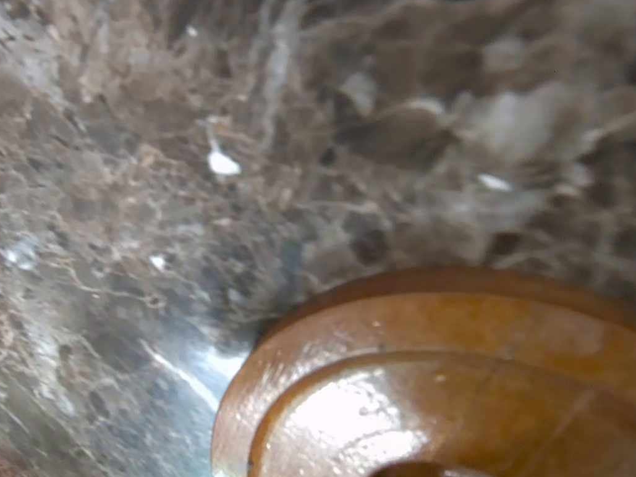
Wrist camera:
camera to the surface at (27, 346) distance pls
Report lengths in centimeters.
The surface at (27, 346) sits about 12.8 cm away.
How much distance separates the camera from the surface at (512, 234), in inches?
Roughly 3.1 in from the viewpoint.
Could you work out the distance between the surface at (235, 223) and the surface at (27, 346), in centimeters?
I'd say 10.0 cm.
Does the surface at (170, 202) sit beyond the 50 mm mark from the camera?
yes
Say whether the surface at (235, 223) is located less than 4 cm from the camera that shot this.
no
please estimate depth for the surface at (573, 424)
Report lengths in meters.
Depth: 0.074 m.
